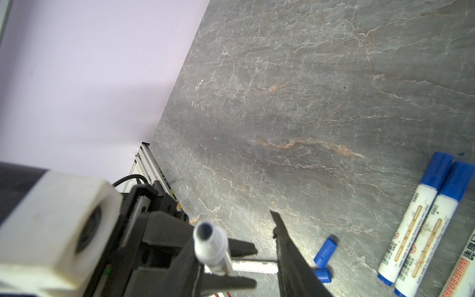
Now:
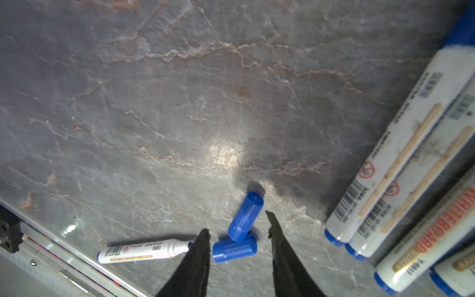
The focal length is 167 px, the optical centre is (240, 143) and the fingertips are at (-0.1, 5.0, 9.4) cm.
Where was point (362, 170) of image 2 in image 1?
[394, 235]
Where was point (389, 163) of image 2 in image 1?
[404, 231]
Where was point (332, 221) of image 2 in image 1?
[380, 266]
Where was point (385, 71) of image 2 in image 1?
[398, 189]
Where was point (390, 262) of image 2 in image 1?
out of view
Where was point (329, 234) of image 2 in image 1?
[380, 276]
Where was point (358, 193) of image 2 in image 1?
[392, 247]
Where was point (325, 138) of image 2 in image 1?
[373, 215]
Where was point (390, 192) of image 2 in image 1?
[412, 250]
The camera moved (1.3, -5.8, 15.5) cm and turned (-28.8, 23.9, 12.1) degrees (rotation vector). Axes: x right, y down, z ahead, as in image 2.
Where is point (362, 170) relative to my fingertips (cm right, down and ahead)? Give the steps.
In image 1: (394, 235)
Lens distortion: small
Without the rotation = (394, 235) rotated by (28.8, -23.9, -12.1) degrees = (293, 116)
Shift in x = 293 - 362 = -69 px
Pixels from centre = 293 - 240 = 53 px
Depth = (focal length * move right - pixels from centre * move ahead) / shift = (167 * 1.3 - 53 * 15.5) / (-69) = (217.1 - 821.5) / (-69) = -604.4 / (-69) = 8.8 cm
Right of the camera = (x - centre x) * depth / focal length = (362 - 240) * 8.8 / 167 = 6.4 cm
Down from the camera = (y - centre y) * depth / focal length = (170 - 143) * 8.8 / 167 = 1.4 cm
Offset = (right, down, depth) - fingertips = (6.4, 1.4, 8.8) - (-0.1, 5.0, 9.4) = (6.5, -3.6, -0.6) cm
Between the fingers? no
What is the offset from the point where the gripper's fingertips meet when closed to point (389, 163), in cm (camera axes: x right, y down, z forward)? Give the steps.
In image 1: (404, 231)
Lens distortion: small
Without the rotation = (404, 231) rotated by (28.8, -23.9, -12.1) degrees = (299, 112)
Shift in x = 299 - 389 = -90 px
Pixels from centre = 299 - 240 = 59 px
Depth = (focal length * move right - pixels from centre * move ahead) / shift = (167 * 1.3 - 59 * 15.5) / (-90) = (217.1 - 914.5) / (-90) = -697.4 / (-90) = 7.7 cm
Right of the camera = (x - centre x) * depth / focal length = (389 - 240) * 7.7 / 167 = 6.9 cm
Down from the camera = (y - centre y) * depth / focal length = (163 - 143) * 7.7 / 167 = 0.9 cm
Offset = (right, down, depth) - fingertips = (6.9, 0.9, 7.7) - (-0.1, 5.0, 9.4) = (7.0, -4.1, -1.7) cm
Between the fingers? no
